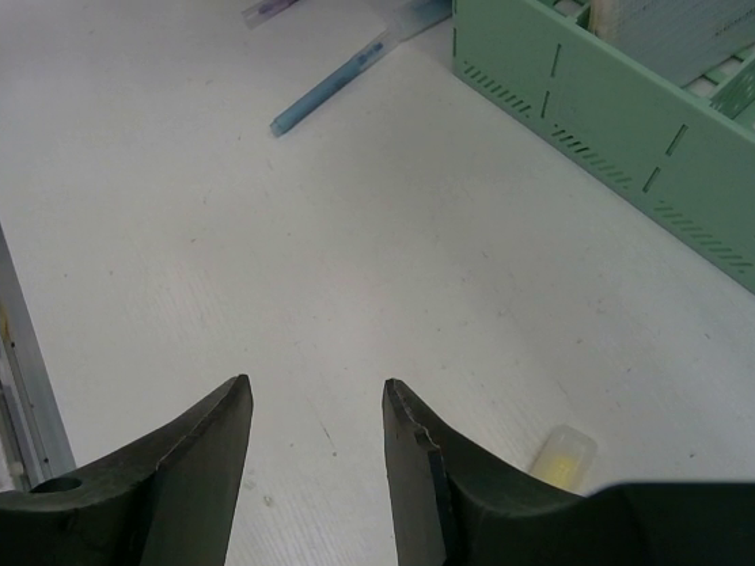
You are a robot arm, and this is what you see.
[INFO] L/R of the pale yellow marker w.r.t. gripper: right
[INFO] the pale yellow marker distance along gripper axis (centimetres): 4.6
